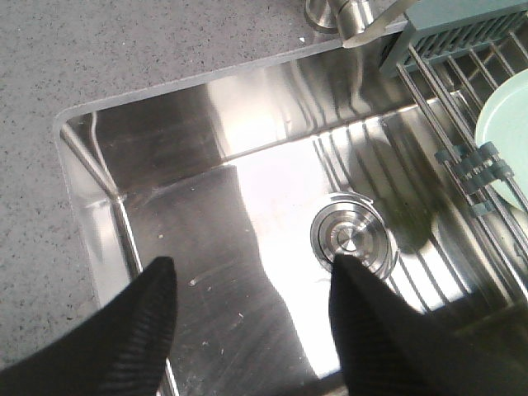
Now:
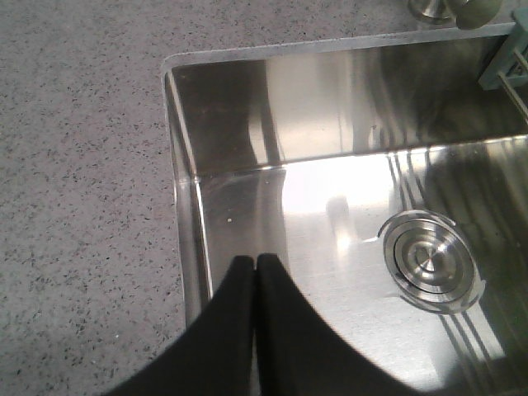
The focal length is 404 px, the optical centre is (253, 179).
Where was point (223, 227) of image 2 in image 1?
[155, 243]
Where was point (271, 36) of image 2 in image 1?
[168, 70]
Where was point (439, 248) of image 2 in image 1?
[358, 227]
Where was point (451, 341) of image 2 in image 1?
hidden
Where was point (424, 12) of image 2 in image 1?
[319, 23]
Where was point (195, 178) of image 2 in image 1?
[118, 198]
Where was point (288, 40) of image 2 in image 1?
[186, 73]
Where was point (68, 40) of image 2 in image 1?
out of view
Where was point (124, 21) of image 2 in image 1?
[1, 73]
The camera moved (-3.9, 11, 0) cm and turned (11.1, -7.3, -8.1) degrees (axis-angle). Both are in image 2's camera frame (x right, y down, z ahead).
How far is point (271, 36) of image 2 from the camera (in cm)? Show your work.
Match in image 1: (168, 70)
Lens distortion: small
Corrected for the turn = (168, 70) rotated by (-11.1, 7.3, 8.1) degrees = (232, 145)
Parallax in y = 145 - 36 = 109 px
Pixels from centre = 145 - 179 = -34 px
Depth = (focal length * move down - pixels from centre * move ahead) / parallax = (404 * 11 - (-34) * 0) / 109 = (4444 - 0) / 109 = 4444 / 109 = 40.8 cm
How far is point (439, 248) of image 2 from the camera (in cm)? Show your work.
Match in image 1: (358, 227)
Lens distortion: small
Corrected for the turn = (358, 227) rotated by (-11.1, 7.3, 8.1) degrees = (407, 333)
Parallax in y = 333 - 248 = 85 px
Pixels from centre = 333 - 179 = 154 px
Depth = (focal length * move down - pixels from centre * move ahead) / parallax = (404 * 11 - 154 * 0) / 85 = (4444 - 0) / 85 = 4444 / 85 = 52.3 cm
